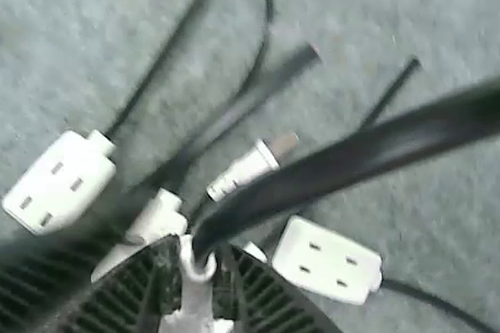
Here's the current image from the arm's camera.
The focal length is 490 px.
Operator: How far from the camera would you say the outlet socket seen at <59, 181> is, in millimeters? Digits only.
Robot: 232
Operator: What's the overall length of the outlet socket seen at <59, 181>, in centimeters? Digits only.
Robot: 5.6
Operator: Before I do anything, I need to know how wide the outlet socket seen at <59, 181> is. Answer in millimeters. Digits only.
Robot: 33
